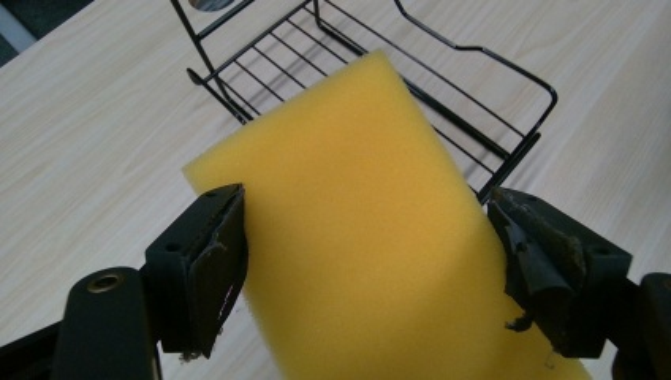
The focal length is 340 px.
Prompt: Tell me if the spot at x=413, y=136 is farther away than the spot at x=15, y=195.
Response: No.

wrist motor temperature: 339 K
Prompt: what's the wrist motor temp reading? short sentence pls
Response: The wrist motor temperature reads 339 K.

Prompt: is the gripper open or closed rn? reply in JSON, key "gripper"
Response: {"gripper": "open"}

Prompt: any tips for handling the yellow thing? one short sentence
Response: Grip it gently, since it looks like soft foam that will squash under pressure.

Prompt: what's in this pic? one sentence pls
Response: A black two-fingered gripper has a yellow foam block between its fingers, with a black wire rack behind it on a light wood-grain surface.

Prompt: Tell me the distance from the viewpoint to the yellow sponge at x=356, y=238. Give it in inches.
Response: 3.7 inches.

